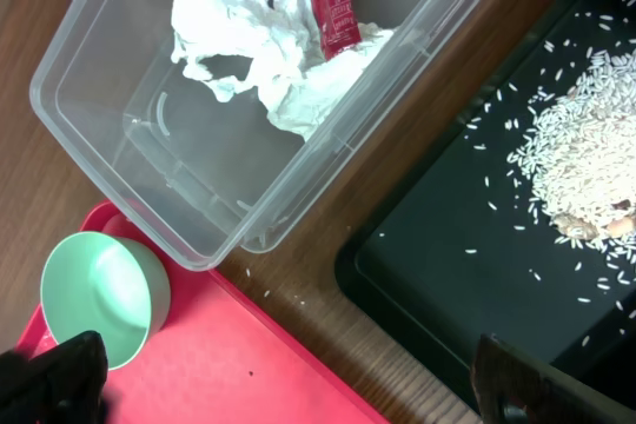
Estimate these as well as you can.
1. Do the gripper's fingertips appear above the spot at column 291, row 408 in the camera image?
yes
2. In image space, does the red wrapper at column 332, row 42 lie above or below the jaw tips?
above
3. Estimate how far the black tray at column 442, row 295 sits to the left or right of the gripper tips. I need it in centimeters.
right by 11
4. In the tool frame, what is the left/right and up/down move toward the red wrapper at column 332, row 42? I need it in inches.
right by 1 / up by 3
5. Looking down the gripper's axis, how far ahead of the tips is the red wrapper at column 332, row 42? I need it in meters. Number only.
0.21
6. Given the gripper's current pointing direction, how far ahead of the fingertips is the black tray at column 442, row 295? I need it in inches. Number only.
6
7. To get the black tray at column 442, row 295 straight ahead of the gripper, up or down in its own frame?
down
